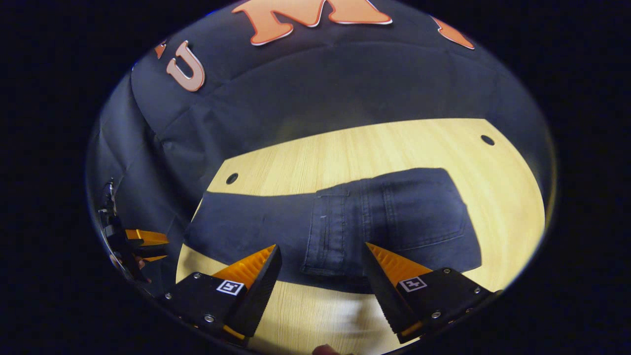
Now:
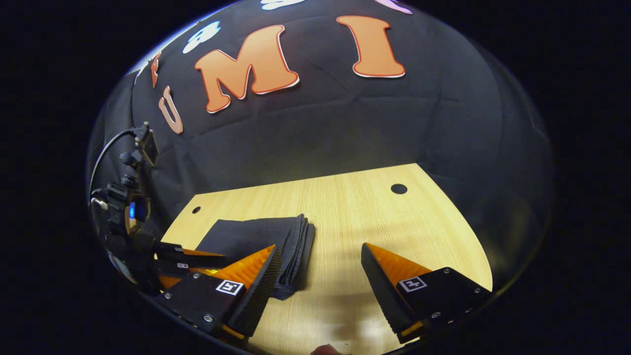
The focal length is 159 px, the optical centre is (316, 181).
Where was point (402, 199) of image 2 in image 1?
[491, 150]
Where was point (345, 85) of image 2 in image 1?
[436, 32]
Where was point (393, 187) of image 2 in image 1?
[482, 138]
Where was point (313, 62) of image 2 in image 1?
out of view
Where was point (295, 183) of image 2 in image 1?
[380, 128]
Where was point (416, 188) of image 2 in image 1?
[498, 144]
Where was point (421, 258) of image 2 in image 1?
[521, 210]
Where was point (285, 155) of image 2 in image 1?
[371, 92]
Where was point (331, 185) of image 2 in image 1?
[429, 131]
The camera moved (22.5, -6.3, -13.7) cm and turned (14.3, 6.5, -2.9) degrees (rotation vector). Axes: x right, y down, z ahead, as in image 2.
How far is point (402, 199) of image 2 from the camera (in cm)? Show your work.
In image 1: (491, 150)
Lens distortion: too large to triangulate
Depth by eye ≈ 40.6 cm
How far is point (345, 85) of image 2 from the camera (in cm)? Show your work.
In image 1: (436, 32)
Lens distortion: too large to triangulate
Depth by eye ≈ 36.7 cm
